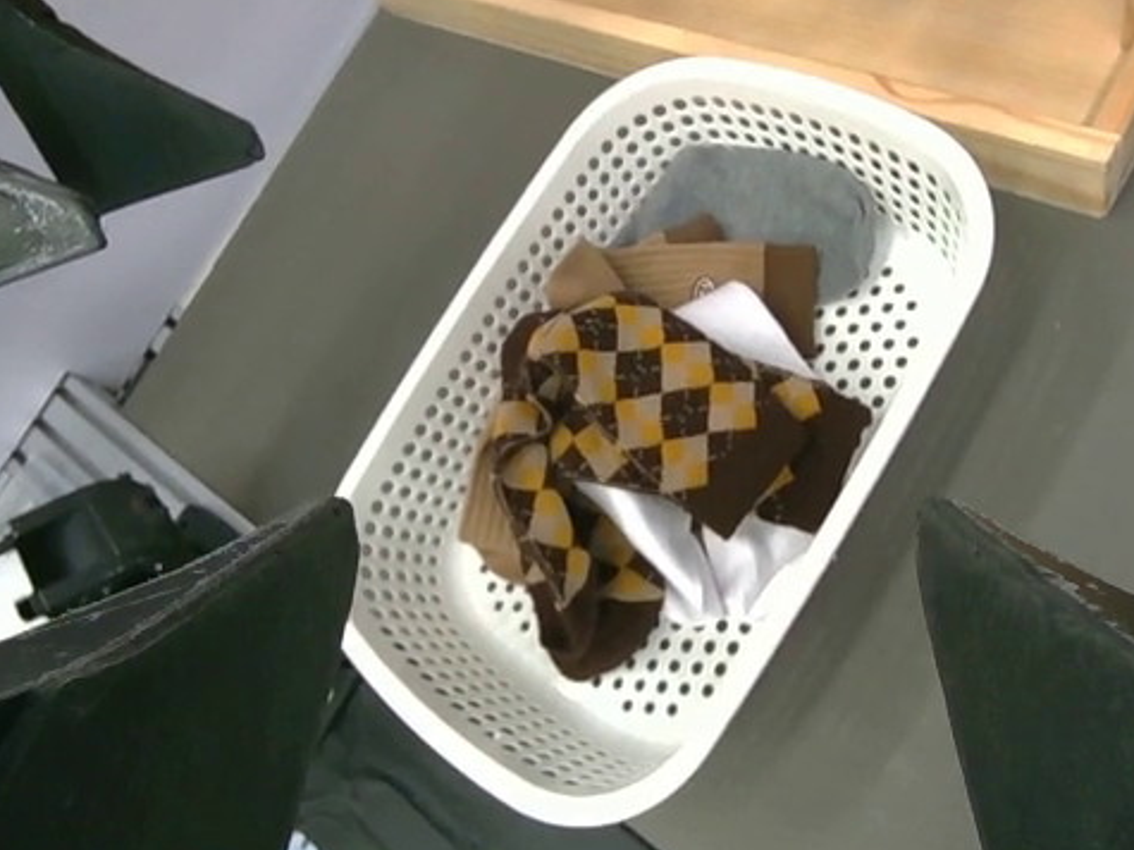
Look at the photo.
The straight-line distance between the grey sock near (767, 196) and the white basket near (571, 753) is 30.8cm.
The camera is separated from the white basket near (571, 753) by 43.7cm.
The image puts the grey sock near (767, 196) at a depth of 52.4cm.
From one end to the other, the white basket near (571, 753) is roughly 36.0cm.
